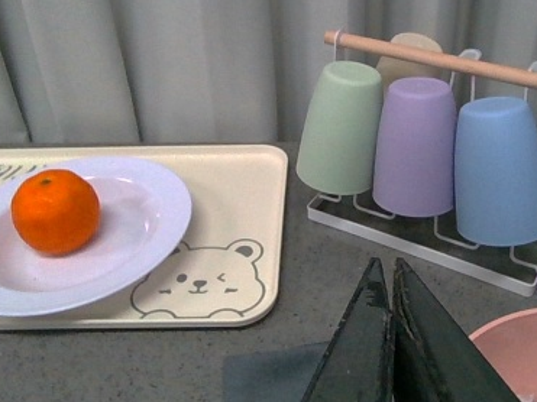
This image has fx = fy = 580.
<question>What's the z-distance of the orange from the camera? Tell me briefly.</question>
<answer>Estimated at 51.5 centimetres.</answer>
<question>gripper aperture needed for the orange? Tell me briefly.</question>
<answer>My estimate is 7.8 centimetres.</answer>
